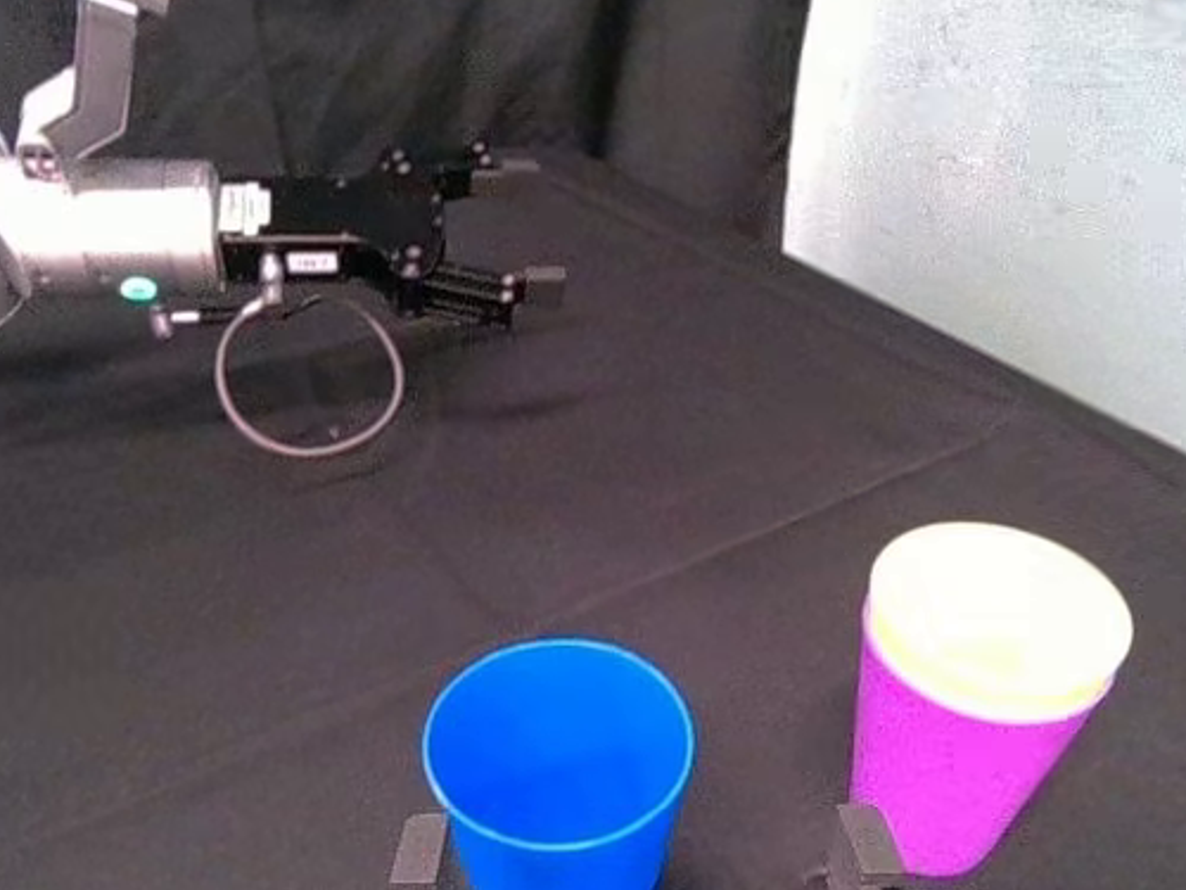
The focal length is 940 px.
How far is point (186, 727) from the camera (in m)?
0.330
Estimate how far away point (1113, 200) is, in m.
0.716
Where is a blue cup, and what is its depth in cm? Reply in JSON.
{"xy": [556, 805], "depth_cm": 27.8}
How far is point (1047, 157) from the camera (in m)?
0.753
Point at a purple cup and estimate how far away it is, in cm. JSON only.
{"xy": [976, 770], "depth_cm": 23.7}
